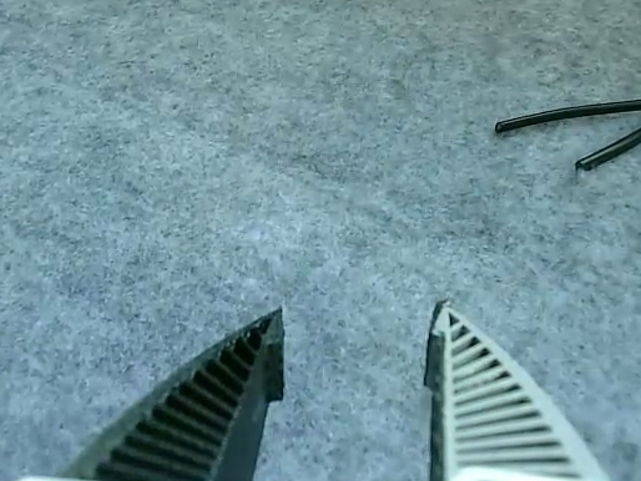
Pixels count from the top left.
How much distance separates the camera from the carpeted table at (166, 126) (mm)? 226 mm, roughly.
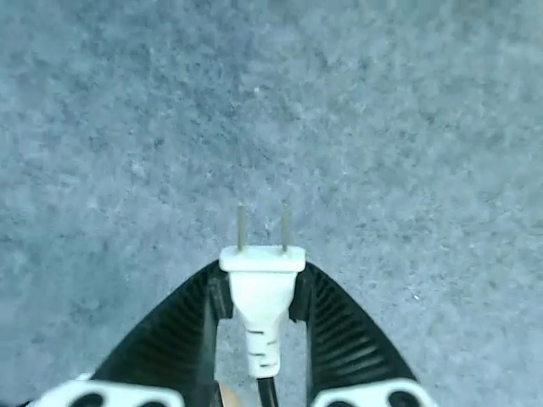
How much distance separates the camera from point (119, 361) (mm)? 84 mm, roughly.
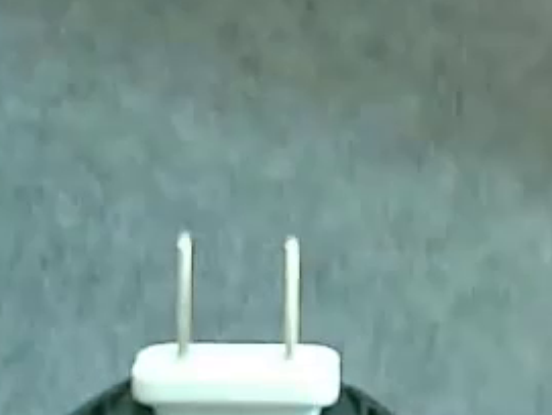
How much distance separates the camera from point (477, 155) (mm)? 344 mm, roughly.
